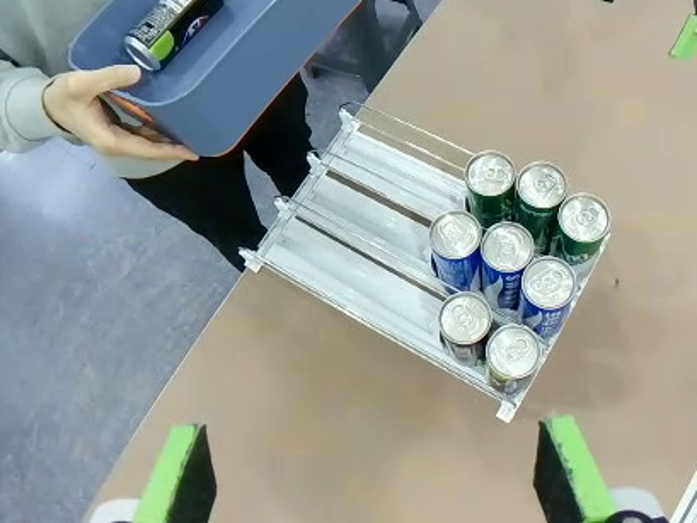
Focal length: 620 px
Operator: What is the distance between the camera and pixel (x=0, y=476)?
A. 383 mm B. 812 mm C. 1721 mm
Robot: C
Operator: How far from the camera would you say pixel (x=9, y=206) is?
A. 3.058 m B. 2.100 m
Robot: B
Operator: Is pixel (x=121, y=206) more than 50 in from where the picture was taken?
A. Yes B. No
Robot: A
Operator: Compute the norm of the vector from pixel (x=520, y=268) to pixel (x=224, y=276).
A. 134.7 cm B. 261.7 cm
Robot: A
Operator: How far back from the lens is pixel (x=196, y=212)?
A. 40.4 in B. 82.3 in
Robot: A
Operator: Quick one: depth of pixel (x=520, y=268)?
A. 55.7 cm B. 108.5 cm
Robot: A
